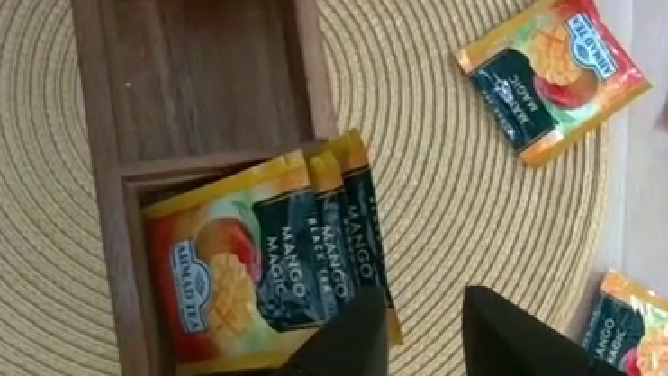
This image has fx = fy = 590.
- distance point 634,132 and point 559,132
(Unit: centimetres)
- Approximately 4.7 centimetres.
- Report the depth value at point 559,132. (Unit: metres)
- About 0.266 metres from the camera.
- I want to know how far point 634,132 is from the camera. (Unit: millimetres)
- 280 millimetres, roughly.
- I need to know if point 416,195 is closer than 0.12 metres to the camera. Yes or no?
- no
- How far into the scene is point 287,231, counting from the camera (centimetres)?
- Close to 18.9 centimetres.
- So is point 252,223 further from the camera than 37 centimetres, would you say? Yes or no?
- no
